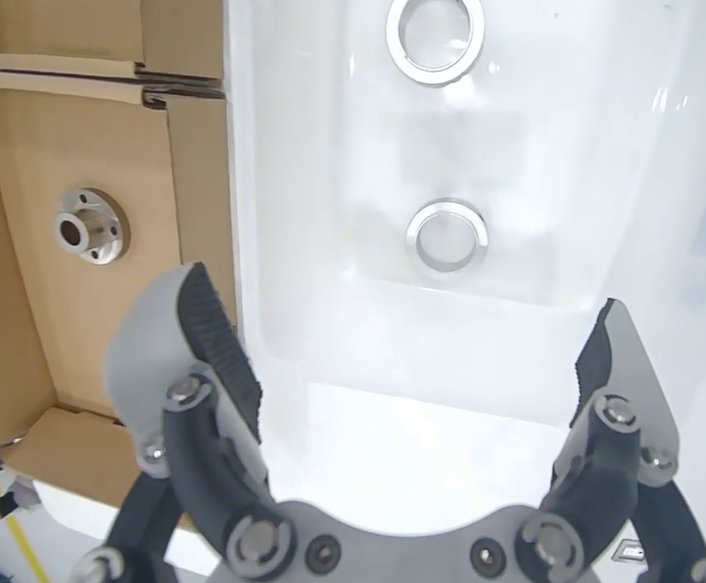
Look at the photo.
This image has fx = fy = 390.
Operator: Out of the point at <539, 405> and the point at <37, 412>, which is closer in? Answer in a sentence.
Robot: That's the point at <539, 405>.
Operator: Could you estimate how far the point at <516, 404> is from the camera? Answer in a sentence.
Robot: It's about 275 mm away.
Operator: Give me the range from the camera to the point at <381, 490>. Tell me briefly.
Robot: 352 mm from the camera.
